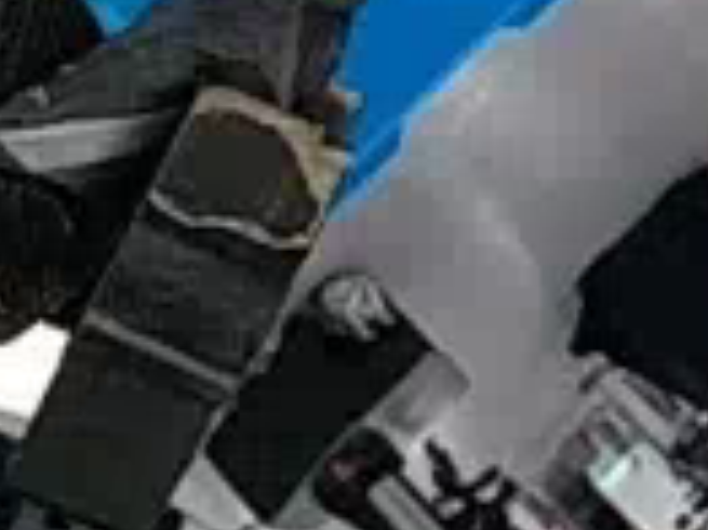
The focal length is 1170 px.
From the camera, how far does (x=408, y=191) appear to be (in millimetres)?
3047

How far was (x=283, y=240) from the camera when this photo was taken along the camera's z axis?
17.6 cm

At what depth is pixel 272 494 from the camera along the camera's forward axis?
280.9cm

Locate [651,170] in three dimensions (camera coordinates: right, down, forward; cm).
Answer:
(120.2, -38.1, 461.8)

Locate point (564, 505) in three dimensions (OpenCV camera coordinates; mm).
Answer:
(1326, 1484, 7380)

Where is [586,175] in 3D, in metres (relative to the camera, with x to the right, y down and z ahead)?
(0.818, -0.314, 4.040)

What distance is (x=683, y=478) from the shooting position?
23.460 feet

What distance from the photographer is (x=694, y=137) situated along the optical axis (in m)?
4.703

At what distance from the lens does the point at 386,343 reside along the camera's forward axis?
2817 millimetres

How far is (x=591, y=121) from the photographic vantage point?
3.656 m

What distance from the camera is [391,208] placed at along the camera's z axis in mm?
3049

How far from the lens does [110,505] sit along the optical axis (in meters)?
0.205

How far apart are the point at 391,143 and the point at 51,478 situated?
1.349 ft
